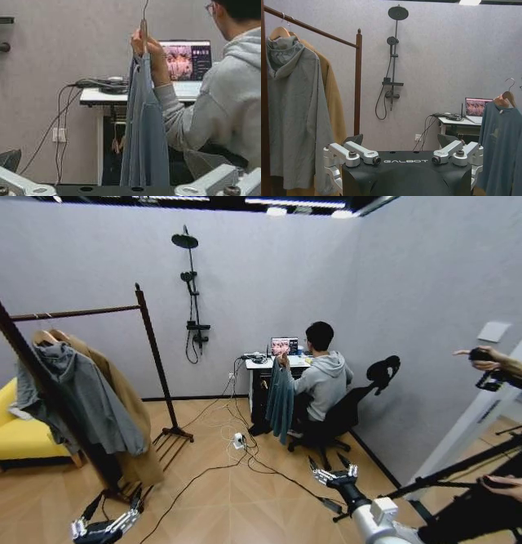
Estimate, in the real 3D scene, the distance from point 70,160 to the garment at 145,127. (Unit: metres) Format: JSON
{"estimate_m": 1.48}
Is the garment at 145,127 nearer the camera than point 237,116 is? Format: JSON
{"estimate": true}
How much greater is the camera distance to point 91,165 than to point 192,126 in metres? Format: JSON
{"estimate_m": 1.17}
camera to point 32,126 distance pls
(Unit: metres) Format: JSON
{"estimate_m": 2.15}
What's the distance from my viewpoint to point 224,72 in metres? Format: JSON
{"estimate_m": 0.95}
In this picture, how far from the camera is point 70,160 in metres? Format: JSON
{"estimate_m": 2.21}
